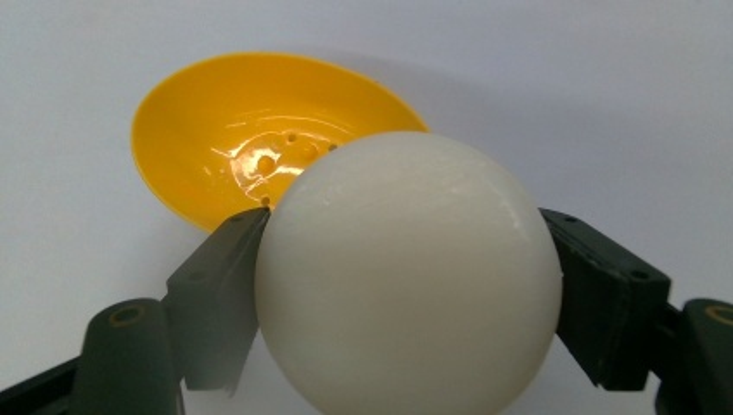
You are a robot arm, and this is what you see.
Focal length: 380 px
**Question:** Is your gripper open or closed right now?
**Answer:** It is partly open, with its fingers spread on either side of a round white object.

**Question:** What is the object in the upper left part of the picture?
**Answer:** A yellow oval dish with small holes

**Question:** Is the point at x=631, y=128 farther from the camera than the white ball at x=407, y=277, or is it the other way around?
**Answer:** point at x=631, y=128

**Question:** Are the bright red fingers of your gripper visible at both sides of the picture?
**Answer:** Gripper fingers are visible at both sides, but they are black rather than bright red.

